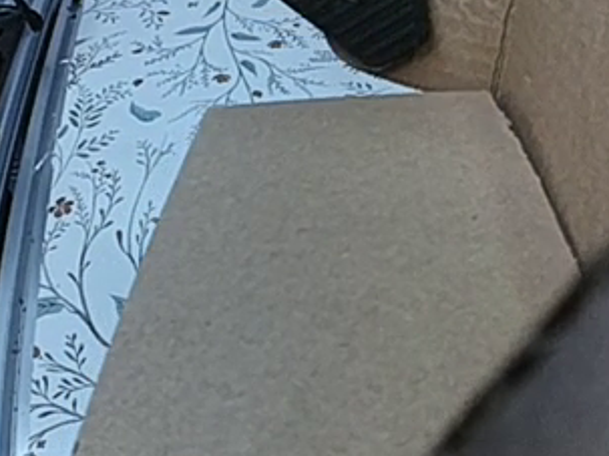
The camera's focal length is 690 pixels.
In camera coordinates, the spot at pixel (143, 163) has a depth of 15 inches.
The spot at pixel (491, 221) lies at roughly 4 inches from the camera.
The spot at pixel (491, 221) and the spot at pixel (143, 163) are 13 inches apart.
